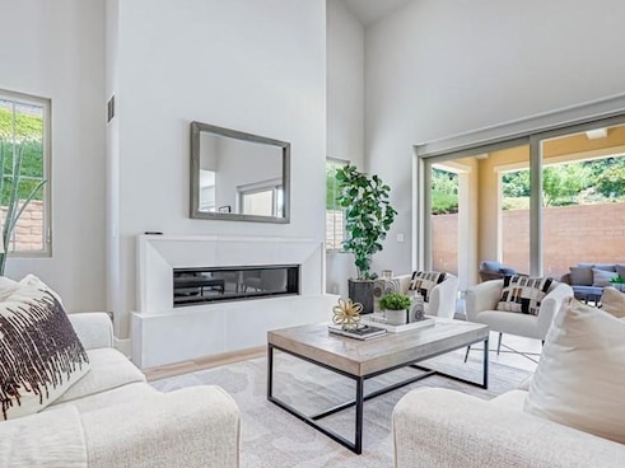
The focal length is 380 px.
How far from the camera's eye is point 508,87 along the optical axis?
4.32 metres

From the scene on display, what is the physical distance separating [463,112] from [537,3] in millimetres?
1207

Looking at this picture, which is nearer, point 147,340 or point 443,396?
point 443,396

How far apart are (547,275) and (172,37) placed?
447 cm

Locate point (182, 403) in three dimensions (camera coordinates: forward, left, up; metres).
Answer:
(0.95, 0.34, -0.44)

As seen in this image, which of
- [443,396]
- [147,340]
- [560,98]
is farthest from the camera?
[560,98]

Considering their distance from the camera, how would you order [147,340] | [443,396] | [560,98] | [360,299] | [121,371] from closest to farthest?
1. [443,396]
2. [121,371]
3. [147,340]
4. [560,98]
5. [360,299]

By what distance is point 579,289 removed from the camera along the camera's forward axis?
3941mm

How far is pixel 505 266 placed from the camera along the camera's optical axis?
14.8ft

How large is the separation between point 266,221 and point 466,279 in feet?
8.81

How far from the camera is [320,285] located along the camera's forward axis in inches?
179

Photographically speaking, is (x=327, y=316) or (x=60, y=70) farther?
(x=327, y=316)

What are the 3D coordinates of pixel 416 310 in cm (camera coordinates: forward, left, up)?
(266, -72, -54)

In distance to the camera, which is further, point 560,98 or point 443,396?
point 560,98

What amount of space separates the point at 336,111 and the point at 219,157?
250cm

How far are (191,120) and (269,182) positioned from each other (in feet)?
3.39

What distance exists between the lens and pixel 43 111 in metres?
3.46

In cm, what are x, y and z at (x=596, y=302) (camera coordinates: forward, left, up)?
(374, -270, -66)

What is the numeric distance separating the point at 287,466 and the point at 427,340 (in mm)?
1038

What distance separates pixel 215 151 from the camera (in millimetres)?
3776

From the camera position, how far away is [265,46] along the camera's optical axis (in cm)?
423

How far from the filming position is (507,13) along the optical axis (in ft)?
14.3

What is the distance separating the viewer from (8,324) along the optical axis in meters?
1.17
